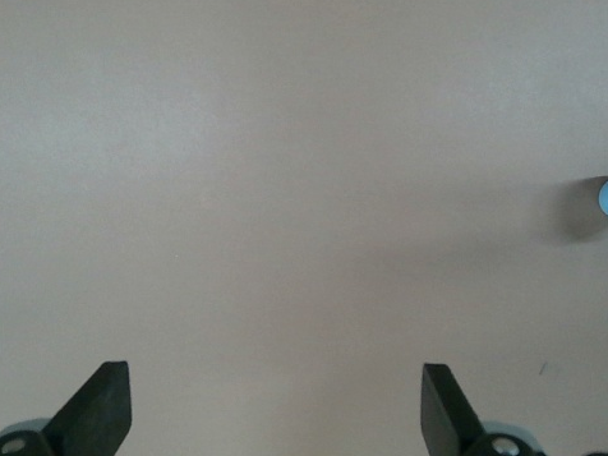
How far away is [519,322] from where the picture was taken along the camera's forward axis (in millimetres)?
642

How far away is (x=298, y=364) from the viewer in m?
0.645

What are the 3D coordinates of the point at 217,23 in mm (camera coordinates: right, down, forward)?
(-103, -244, 580)

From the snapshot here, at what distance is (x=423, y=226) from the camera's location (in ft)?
2.039

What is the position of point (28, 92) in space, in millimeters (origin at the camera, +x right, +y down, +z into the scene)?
(-332, -163, 587)

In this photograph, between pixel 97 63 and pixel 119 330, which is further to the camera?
pixel 119 330

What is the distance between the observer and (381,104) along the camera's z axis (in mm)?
598

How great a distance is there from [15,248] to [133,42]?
0.961ft

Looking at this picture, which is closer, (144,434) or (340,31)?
(340,31)

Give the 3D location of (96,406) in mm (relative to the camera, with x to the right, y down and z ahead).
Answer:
(-54, 47, 132)

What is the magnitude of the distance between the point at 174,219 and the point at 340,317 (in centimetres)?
24.3

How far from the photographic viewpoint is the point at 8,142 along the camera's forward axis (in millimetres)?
596

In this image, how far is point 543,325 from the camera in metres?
0.644

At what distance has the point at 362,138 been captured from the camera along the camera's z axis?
0.604m

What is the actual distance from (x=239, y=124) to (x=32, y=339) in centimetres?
37.9

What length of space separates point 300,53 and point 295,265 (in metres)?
0.260

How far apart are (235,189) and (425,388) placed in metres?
0.487

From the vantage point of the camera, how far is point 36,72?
1.917 ft

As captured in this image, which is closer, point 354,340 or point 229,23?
point 229,23

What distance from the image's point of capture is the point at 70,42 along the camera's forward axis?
1.903 feet

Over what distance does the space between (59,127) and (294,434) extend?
0.490m
